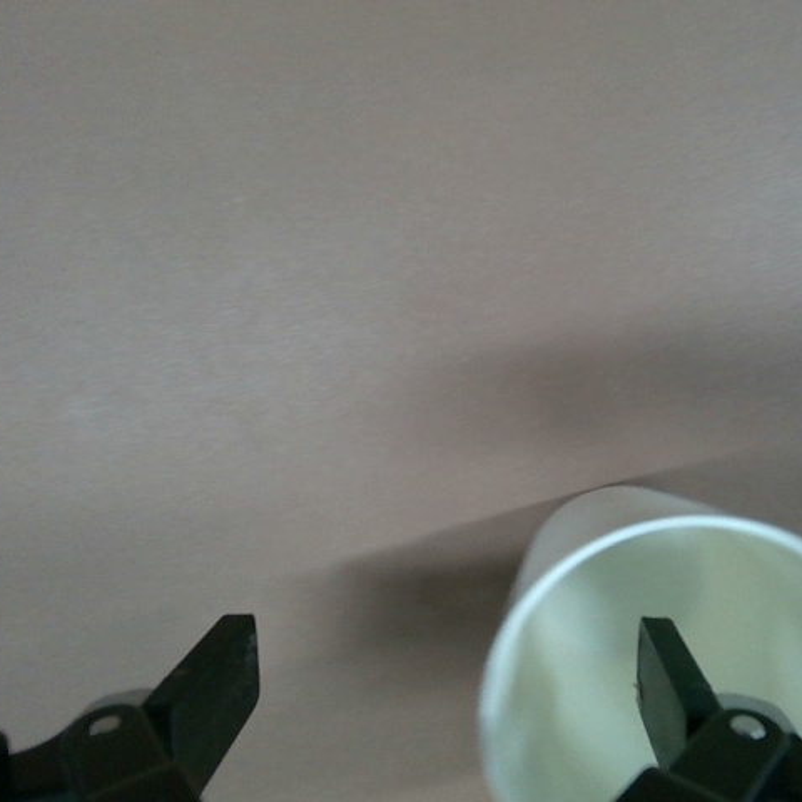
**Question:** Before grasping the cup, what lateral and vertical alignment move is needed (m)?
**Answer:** right: 0.092 meters; up: 0.000 meters

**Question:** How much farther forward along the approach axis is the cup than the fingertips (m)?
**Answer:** 0.014 meters

